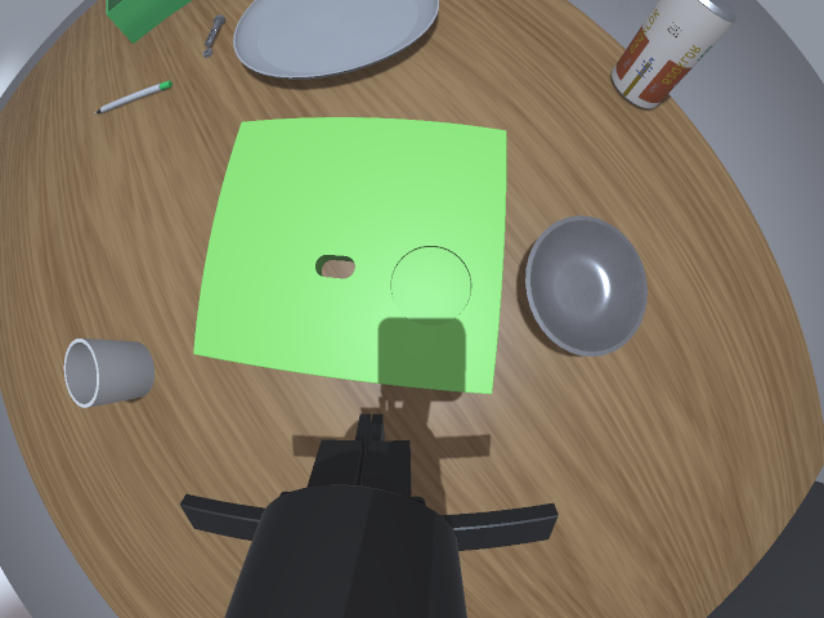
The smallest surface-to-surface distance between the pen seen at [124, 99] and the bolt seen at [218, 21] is 50 mm.
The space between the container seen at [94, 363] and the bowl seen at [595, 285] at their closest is 273 mm.
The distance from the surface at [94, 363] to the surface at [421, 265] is 262 mm.
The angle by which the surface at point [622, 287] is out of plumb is 41 degrees.
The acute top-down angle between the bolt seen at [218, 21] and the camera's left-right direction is 90 degrees.
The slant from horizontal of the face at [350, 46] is 0 degrees.
